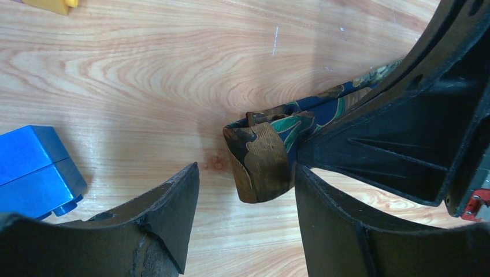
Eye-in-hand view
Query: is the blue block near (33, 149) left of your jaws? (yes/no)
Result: yes
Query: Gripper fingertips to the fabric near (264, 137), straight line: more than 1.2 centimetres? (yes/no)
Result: yes
